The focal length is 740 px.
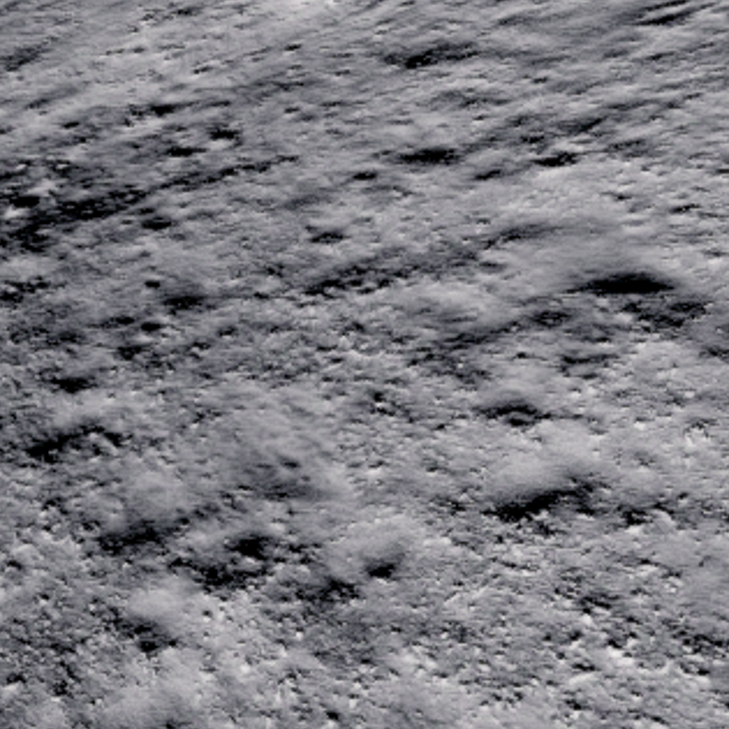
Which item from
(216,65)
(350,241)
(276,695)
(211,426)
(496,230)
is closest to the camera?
(276,695)

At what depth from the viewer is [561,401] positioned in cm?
762

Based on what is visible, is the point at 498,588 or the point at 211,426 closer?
the point at 498,588

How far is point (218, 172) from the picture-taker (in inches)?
501

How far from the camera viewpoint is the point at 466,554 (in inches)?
268

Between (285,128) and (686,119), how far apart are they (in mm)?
6353

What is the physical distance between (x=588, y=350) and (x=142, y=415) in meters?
5.17

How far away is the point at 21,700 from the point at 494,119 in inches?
379

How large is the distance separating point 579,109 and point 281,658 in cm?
823

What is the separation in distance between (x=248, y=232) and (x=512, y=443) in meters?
5.61

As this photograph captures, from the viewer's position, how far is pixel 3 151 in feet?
54.4

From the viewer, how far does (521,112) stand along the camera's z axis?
11.1 m

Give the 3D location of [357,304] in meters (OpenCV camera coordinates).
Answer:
(-0.15, -0.77, 9.37)

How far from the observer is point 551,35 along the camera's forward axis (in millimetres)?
12230

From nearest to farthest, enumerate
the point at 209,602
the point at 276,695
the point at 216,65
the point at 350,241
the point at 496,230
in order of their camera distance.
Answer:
the point at 276,695 → the point at 209,602 → the point at 496,230 → the point at 350,241 → the point at 216,65

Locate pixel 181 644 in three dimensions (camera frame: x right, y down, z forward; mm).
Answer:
(-1724, 2576, 6800)

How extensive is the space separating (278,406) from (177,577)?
88.3 inches

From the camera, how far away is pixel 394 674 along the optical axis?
6229 millimetres

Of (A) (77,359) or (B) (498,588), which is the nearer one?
(B) (498,588)

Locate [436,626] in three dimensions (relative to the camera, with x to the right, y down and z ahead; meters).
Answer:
(0.53, 2.14, 6.43)

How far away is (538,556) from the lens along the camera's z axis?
6633 millimetres

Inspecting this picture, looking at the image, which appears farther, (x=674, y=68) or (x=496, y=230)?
(x=674, y=68)

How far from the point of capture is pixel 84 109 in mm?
16894
